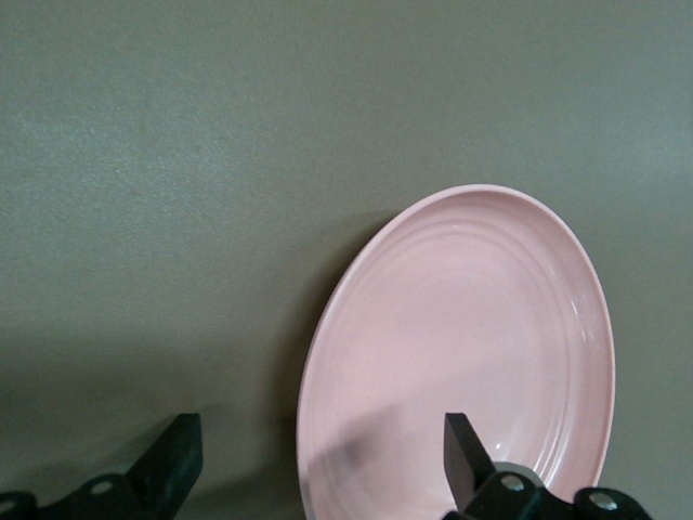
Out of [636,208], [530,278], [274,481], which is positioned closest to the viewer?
[274,481]

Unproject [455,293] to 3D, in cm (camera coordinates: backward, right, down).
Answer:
(-20.9, 5.3, 1.4)

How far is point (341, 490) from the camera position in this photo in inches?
6.77

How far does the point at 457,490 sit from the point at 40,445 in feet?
0.422

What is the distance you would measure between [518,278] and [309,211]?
0.126 meters

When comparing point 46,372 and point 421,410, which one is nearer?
point 46,372

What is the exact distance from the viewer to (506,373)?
22.7 cm

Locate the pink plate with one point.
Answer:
[466,347]

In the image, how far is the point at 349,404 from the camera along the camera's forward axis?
17.7 cm

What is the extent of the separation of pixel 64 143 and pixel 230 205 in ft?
0.179

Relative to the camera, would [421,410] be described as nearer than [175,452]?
No

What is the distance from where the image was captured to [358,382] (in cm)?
18.0

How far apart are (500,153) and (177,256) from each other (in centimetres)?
17.8

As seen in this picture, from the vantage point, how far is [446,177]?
21.2cm

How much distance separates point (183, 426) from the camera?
5.46 inches

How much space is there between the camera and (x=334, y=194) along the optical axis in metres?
0.180

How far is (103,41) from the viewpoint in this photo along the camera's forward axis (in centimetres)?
13.8

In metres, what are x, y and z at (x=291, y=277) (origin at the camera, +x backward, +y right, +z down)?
(-0.169, -0.023, 0.005)
